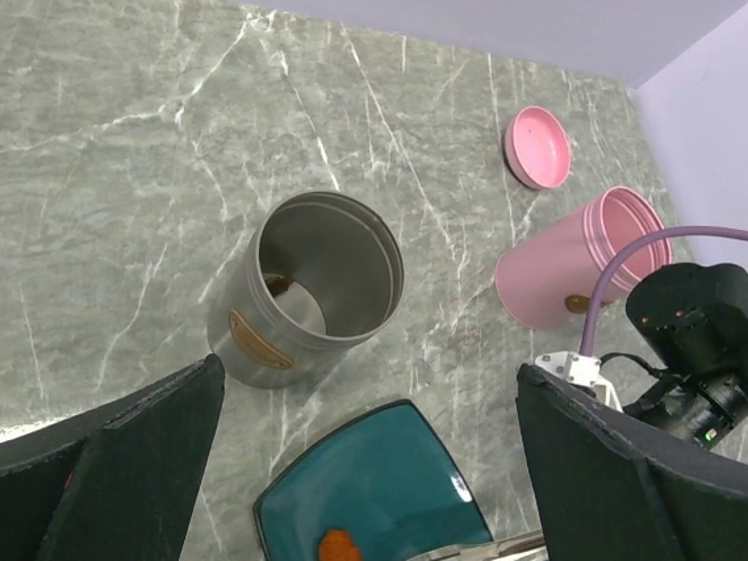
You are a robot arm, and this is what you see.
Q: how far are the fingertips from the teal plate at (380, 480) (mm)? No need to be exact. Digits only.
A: 325
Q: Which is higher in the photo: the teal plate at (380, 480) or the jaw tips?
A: the jaw tips
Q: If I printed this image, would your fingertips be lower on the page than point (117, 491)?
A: no
